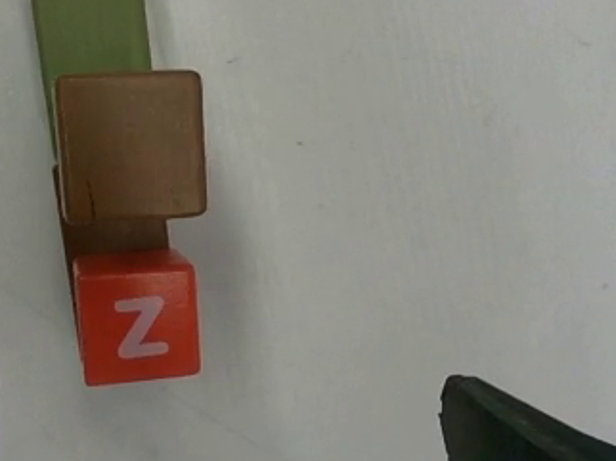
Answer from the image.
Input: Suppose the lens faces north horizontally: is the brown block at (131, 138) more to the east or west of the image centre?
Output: west
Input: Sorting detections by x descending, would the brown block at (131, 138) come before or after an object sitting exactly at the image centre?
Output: after
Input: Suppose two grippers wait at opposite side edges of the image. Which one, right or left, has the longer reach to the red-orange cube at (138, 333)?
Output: right
